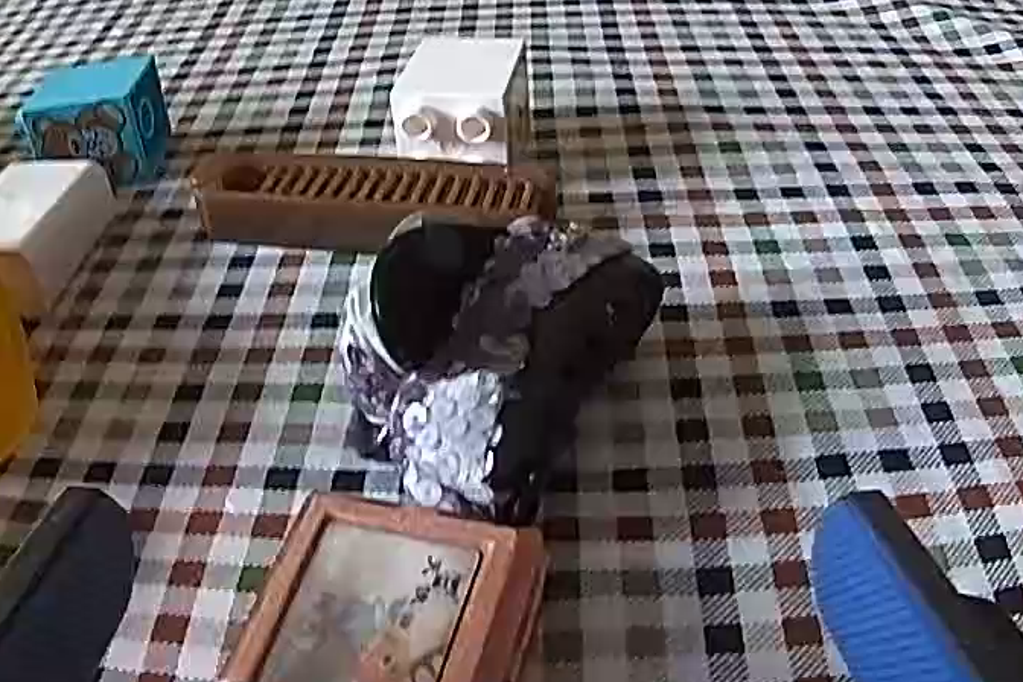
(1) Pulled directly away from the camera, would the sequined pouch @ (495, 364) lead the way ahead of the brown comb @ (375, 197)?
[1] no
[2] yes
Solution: 1
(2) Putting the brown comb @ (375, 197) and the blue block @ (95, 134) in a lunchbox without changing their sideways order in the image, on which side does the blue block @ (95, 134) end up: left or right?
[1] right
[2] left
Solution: 2
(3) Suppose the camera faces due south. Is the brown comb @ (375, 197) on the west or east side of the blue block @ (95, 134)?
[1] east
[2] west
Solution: 2
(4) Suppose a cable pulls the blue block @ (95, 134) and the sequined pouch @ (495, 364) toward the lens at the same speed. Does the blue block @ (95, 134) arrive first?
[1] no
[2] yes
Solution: 1
